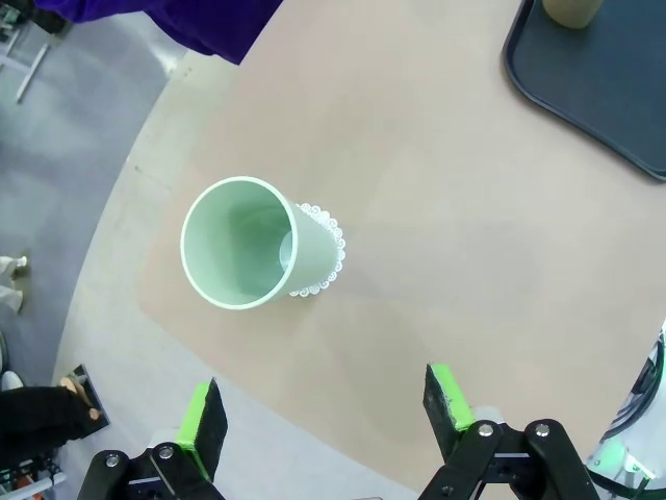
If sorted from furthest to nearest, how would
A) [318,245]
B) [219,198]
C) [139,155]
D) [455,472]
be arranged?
1. [139,155]
2. [318,245]
3. [219,198]
4. [455,472]

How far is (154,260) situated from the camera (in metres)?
0.420

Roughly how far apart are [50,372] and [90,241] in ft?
2.483

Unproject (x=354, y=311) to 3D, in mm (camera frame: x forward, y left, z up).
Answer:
(367, -27, -53)

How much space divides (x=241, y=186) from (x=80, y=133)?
1.876m

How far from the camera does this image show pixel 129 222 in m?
1.440

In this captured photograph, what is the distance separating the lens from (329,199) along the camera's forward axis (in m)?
0.380

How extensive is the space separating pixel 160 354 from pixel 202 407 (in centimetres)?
144.1

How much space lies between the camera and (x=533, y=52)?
0.336 meters

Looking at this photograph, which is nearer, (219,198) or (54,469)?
(219,198)

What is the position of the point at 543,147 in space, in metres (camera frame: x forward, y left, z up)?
(0.335, -0.224, 0.114)

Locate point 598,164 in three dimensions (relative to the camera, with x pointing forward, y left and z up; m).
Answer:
(0.320, -0.289, 0.100)

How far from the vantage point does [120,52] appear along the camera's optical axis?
155.1cm

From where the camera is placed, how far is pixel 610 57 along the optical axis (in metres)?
0.315

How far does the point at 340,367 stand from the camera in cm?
36.7

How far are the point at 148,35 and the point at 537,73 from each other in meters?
1.868

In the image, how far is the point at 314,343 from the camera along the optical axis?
37.3 centimetres

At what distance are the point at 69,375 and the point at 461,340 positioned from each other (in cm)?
185.0

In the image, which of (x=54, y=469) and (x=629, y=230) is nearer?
(x=629, y=230)

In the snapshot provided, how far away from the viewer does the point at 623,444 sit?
0.377 m

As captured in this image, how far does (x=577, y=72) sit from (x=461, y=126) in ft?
0.547

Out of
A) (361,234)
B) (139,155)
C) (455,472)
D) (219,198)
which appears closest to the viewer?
(455,472)

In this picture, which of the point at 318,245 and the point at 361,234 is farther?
the point at 361,234
